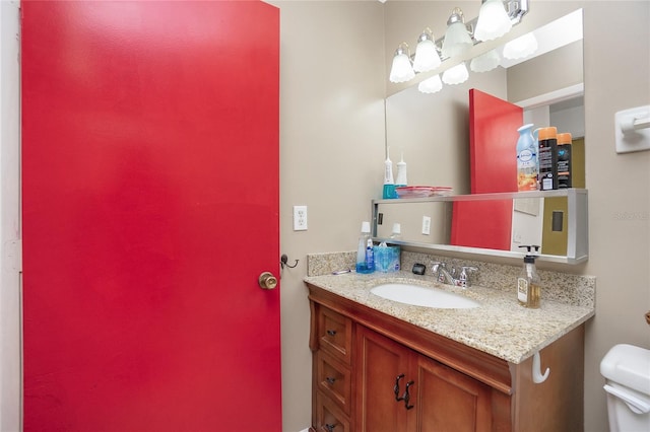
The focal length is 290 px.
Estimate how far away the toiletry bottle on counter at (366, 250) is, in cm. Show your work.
Endpoints: (365, 221), (365, 273)
True span ≈ 28.3 cm
Span in pixels = 273 - 221 = 52 px
Depth = focal length · true span / span in pixels = 290 · 28.3 / 52 = 157.8 cm
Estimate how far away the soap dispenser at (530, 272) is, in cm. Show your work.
Endpoints: (528, 245), (528, 307)
True span ≈ 21.3 cm
Span in pixels = 307 - 245 = 62 px
Depth = focal length · true span / span in pixels = 290 · 21.3 / 62 = 99.6 cm
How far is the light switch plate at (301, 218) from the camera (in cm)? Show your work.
Endpoints: (300, 205), (300, 231)
True span ≈ 12.8 cm
Span in pixels = 231 - 205 = 26 px
Depth = focal length · true span / span in pixels = 290 · 12.8 / 26 = 142.8 cm
